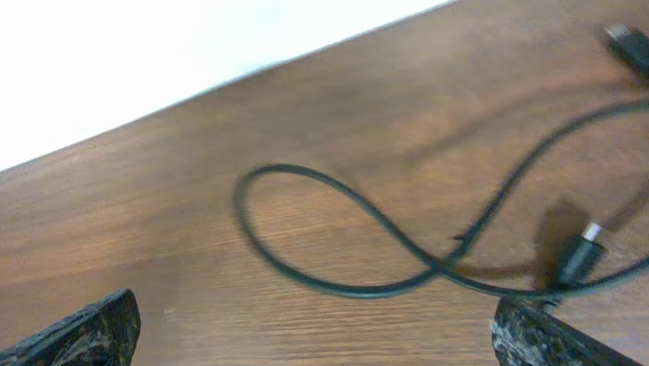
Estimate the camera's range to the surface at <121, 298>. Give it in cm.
8.7 cm.
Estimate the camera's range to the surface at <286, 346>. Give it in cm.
27.3 cm.
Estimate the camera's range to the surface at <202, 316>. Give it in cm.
30.7 cm.
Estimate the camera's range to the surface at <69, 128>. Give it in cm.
38.4 cm.
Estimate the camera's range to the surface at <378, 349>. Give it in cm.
24.6 cm.
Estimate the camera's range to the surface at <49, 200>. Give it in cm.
41.9 cm.
